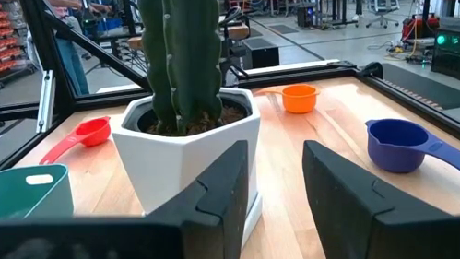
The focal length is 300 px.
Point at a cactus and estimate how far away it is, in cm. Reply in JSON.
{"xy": [180, 7], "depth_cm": 22.7}
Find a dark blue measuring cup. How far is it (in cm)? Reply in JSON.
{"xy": [396, 158], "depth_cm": 37.5}
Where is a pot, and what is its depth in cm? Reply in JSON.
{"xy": [165, 161], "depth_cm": 23.8}
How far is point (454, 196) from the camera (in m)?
0.338
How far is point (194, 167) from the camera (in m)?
0.237
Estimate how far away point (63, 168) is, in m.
0.363
